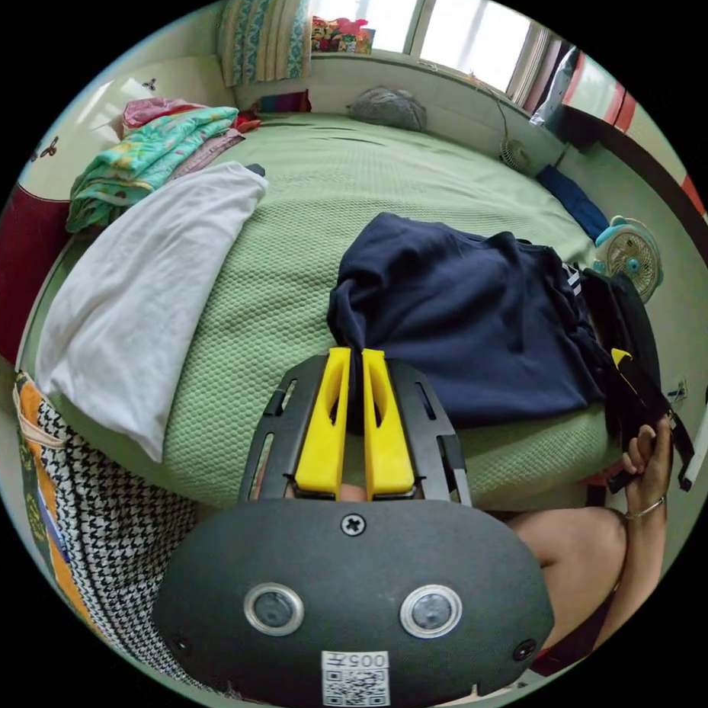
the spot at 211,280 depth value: 20 centimeters
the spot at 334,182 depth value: 33 centimeters
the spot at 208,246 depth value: 20 centimeters
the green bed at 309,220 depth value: 27 centimeters
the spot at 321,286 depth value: 24 centimeters
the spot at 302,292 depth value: 24 centimeters
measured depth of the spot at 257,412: 19 centimeters
